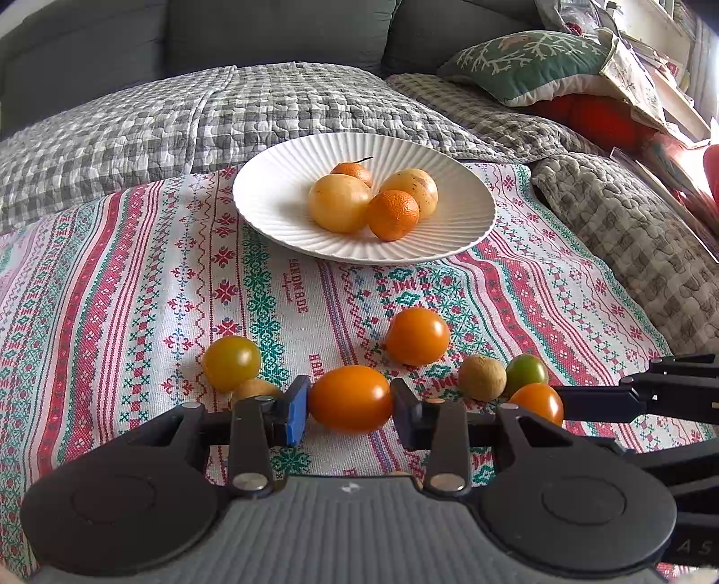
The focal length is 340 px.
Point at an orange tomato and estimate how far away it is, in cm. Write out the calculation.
Pixel: (351, 399)
Edges: (344, 366), (355, 434)
Size in the image = √((355 - 344)² + (434 - 366)²) = 69 px
Actual size ≈ 3.0 cm
Distance from the camera = focal length · actual size / size in the image = 340 · 3.0 / 69 = 14.8 cm
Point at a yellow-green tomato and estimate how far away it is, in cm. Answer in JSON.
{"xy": [230, 363], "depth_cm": 16.0}
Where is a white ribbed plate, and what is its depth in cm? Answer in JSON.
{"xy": [270, 198], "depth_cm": 25.4}
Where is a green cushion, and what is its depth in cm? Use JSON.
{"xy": [526, 63], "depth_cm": 38.0}
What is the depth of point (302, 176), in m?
0.293
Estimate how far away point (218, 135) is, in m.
0.315
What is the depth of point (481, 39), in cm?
63.9
